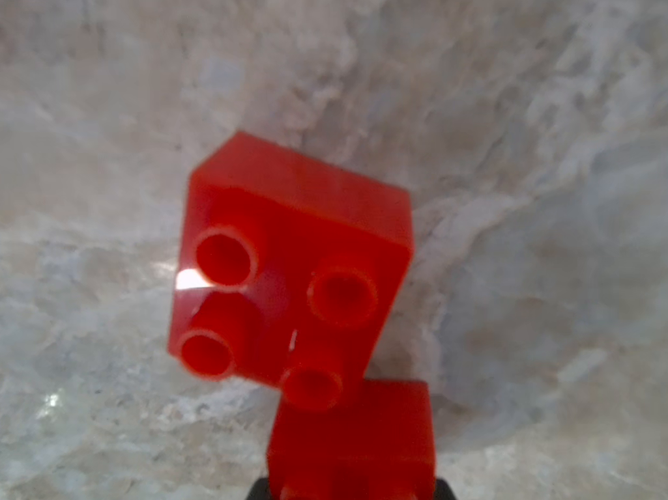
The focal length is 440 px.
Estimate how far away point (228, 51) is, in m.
0.068
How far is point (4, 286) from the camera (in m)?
0.092
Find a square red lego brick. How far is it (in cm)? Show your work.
Pixel: (335, 481)
Endpoints: (269, 481), (434, 481)
Apparent size = 434 - 269 = 165 px
Actual size ≈ 3.0 cm
Distance = focal length * actual size / apparent size = 440 * 3.0 / 165 = 8.0 cm
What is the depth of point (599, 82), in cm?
6.6
